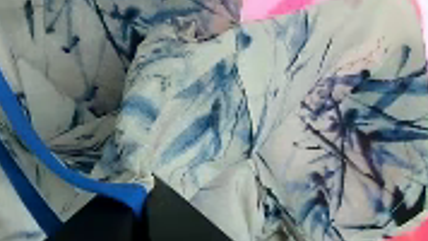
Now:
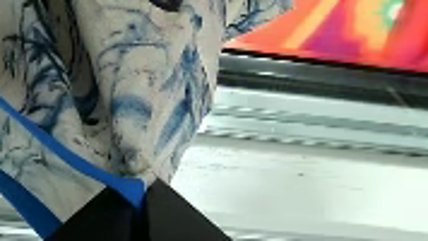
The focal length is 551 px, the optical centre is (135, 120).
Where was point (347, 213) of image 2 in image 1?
out of view
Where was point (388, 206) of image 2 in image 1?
out of view
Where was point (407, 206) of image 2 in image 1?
out of view
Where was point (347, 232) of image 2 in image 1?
out of view
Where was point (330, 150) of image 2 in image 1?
out of view
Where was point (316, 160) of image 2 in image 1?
out of view
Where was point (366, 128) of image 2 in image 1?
out of view
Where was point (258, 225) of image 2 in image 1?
out of view
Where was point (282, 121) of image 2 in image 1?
out of view
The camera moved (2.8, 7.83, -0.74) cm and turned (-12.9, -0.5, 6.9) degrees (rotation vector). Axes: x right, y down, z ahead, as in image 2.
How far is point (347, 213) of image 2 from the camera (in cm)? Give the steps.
Same point in image 1: out of view, so can't triangulate
Depth ≈ 42.4 cm
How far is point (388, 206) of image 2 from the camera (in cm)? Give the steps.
Same point in image 1: out of view, so can't triangulate
Depth ≈ 42.2 cm
